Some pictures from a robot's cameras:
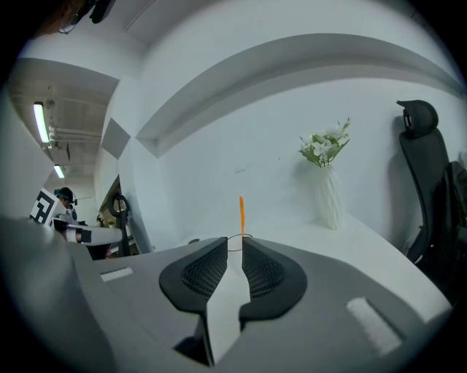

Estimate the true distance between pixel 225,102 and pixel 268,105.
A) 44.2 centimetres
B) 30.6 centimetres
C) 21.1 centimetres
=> C)
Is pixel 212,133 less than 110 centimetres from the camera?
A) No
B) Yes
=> B)
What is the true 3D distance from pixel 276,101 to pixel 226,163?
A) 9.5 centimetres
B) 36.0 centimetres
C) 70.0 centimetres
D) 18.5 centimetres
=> B)
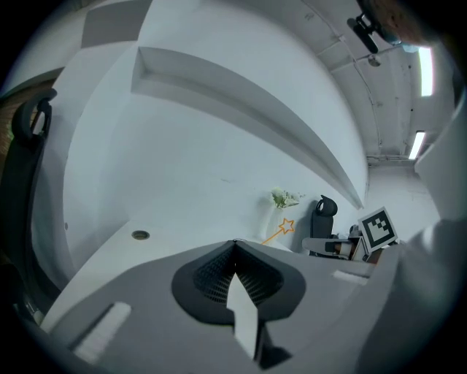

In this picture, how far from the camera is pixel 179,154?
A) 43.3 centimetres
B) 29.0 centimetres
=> A)
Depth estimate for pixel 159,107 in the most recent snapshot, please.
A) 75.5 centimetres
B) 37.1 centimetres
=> B)
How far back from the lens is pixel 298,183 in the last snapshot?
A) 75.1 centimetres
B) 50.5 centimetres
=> A)
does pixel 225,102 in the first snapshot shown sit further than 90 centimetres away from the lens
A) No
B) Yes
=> A)
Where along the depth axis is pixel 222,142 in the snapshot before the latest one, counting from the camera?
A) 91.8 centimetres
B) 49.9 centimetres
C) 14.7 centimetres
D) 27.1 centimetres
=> B)
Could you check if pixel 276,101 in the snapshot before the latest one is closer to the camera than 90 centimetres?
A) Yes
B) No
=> A)
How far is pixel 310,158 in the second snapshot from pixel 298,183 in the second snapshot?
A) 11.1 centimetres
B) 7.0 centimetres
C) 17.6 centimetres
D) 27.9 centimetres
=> D)
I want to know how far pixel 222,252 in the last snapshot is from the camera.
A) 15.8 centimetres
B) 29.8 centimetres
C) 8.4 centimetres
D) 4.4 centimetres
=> C)
